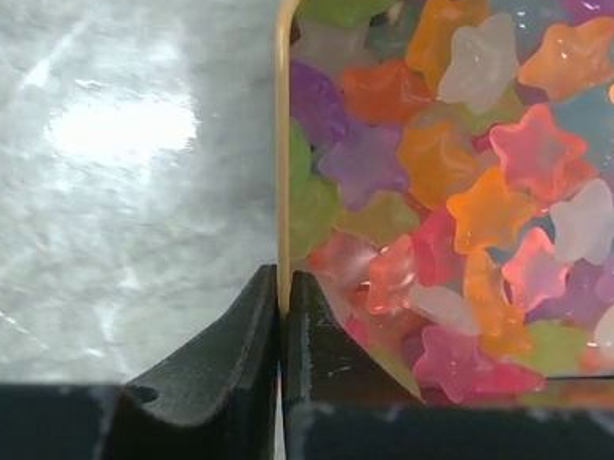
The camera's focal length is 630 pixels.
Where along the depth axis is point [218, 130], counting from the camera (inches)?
6.3 inches

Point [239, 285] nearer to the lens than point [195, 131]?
no

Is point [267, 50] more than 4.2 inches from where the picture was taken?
yes

